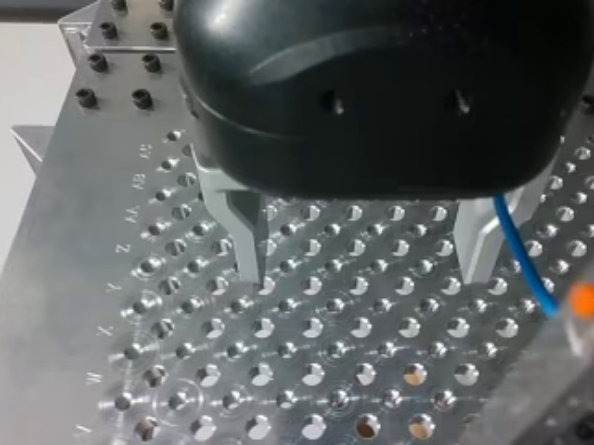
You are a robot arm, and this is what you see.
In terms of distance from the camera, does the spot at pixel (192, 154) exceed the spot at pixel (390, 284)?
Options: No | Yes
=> Yes
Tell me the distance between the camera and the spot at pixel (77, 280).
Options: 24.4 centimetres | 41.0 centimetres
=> 24.4 centimetres
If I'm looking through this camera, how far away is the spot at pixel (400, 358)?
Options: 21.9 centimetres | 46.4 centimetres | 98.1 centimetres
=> 21.9 centimetres
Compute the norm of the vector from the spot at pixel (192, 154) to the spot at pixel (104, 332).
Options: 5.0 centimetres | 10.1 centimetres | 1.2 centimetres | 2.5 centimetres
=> 10.1 centimetres
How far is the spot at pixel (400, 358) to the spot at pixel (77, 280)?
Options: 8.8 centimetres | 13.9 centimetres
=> 13.9 centimetres
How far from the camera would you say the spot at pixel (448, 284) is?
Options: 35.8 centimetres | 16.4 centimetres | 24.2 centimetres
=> 24.2 centimetres
